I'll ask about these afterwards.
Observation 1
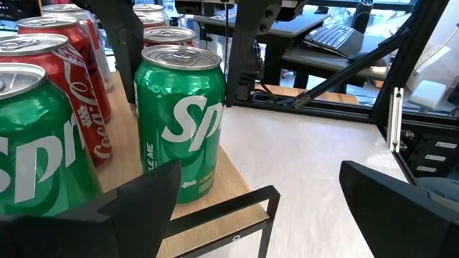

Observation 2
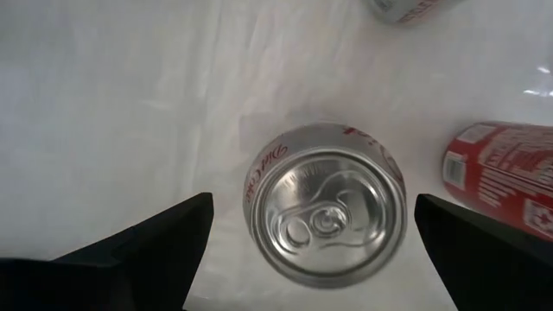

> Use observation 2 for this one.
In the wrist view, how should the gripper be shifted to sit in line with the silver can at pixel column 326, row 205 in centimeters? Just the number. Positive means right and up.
[+0.6, +0.6]
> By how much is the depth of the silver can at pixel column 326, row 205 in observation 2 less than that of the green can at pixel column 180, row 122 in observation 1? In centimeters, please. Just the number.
5.6
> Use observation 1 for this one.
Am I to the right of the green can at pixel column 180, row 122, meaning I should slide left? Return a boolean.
true
